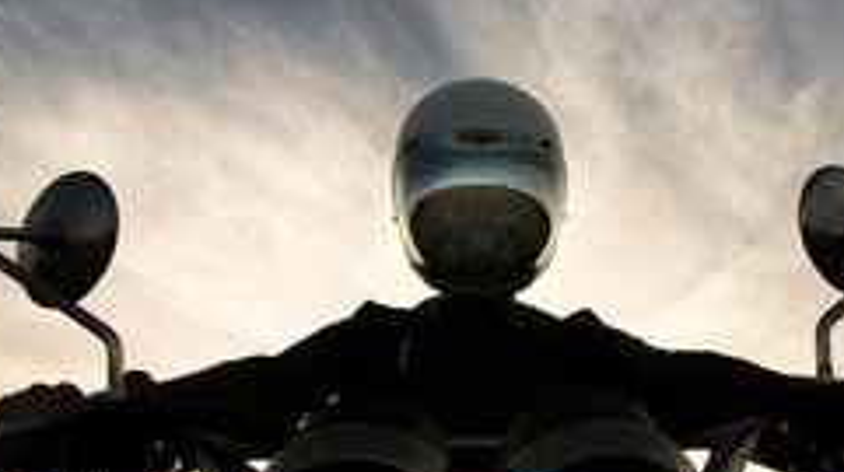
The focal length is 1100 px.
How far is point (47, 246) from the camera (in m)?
0.990
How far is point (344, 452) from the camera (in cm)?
76.6
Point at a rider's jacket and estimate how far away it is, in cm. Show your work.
Location: (471, 368)
Endpoints: (148, 389), (779, 375)
Apparent span = sqrt((779 - 148)^2 + (389 - 375)^2) = 631 px
Actual span: about 71.1 cm
Distance from the camera = focal length * actual span / apparent span = 1100 * 71.1 / 631 = 123.9 cm
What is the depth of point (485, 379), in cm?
120.8
